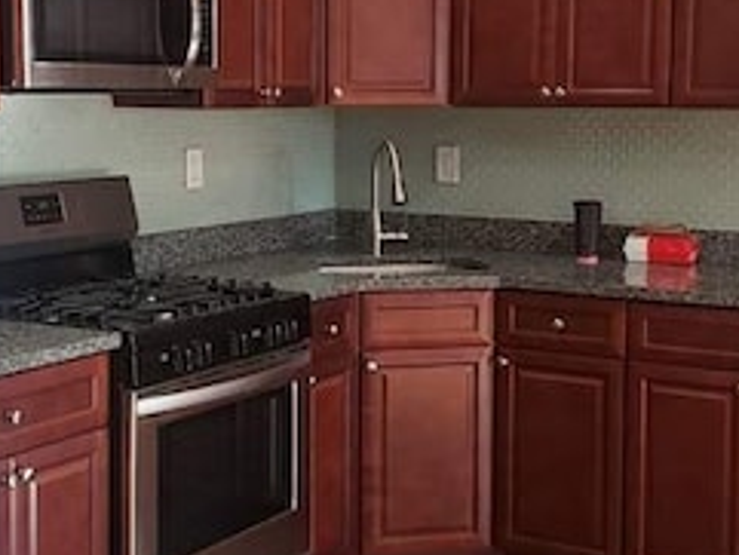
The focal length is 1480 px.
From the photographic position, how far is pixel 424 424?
4116 mm

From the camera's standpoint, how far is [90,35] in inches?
129

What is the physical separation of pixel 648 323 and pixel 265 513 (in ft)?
3.67

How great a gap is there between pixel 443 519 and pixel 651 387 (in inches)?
27.8

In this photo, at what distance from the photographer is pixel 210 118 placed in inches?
171

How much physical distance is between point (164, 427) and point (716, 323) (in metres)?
1.47

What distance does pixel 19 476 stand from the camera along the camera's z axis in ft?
9.31

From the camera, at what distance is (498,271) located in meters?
4.21

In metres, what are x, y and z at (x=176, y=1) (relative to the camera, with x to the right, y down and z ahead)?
(-0.46, -0.66, 3.52)

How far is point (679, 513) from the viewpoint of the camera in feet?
12.9

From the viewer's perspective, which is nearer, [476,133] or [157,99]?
[157,99]

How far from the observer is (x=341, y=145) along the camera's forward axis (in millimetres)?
4971

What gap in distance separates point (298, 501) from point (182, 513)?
480mm

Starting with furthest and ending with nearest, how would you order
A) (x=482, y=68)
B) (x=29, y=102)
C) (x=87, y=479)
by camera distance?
(x=482, y=68) > (x=29, y=102) > (x=87, y=479)

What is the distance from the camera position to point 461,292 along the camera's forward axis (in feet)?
13.4

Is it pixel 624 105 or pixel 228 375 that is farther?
pixel 624 105

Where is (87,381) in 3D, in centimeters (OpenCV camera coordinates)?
(-58, 21, 301)

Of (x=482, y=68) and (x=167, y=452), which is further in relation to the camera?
(x=482, y=68)

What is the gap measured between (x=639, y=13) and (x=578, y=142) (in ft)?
1.87

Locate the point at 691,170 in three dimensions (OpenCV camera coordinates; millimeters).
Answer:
(959, -321, 4453)

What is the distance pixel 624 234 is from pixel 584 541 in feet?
3.24

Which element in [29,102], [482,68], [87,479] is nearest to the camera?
[87,479]

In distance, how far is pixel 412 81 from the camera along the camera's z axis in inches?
173
